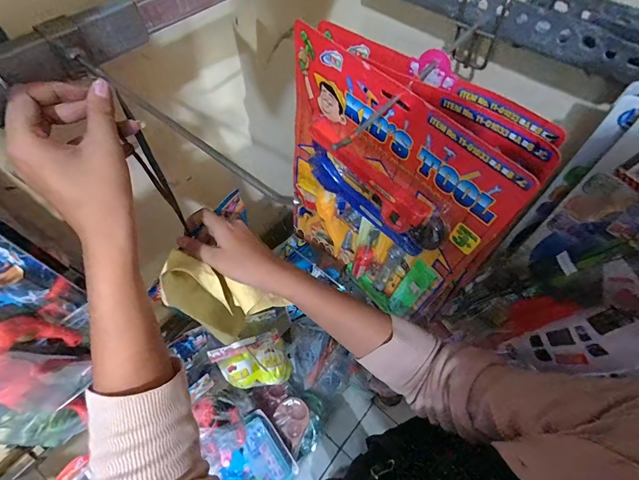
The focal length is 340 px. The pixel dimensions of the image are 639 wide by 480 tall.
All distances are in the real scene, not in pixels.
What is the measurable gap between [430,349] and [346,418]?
1.035 m

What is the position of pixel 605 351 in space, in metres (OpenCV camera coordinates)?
(0.235, 0.092, 0.275)

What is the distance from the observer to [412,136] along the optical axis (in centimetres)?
29.4

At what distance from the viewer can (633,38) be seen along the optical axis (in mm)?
251

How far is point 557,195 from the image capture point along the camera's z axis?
34.0cm

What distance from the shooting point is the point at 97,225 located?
0.253 m

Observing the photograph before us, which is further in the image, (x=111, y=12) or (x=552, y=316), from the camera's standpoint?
(x=552, y=316)

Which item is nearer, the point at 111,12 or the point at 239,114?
the point at 111,12

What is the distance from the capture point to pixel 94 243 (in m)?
0.253

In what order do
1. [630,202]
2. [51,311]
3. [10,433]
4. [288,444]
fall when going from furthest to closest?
1. [288,444]
2. [10,433]
3. [51,311]
4. [630,202]

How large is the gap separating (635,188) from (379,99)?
0.671ft

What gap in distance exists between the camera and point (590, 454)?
0.660ft

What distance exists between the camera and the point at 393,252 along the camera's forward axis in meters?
0.414

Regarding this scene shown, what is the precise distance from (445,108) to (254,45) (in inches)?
12.74

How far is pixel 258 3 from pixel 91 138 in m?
0.309

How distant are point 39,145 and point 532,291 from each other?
0.463 meters

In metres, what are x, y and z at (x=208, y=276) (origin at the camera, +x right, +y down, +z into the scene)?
(-0.127, 0.042, 0.390)

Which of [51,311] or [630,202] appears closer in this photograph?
[630,202]

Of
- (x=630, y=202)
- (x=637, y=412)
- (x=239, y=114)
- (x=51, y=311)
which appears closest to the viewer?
(x=637, y=412)

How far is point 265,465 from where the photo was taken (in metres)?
1.000

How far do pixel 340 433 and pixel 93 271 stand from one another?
121.7 centimetres

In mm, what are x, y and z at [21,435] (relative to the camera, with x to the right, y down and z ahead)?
(-288, 190, 331)

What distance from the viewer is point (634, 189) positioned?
0.810ft
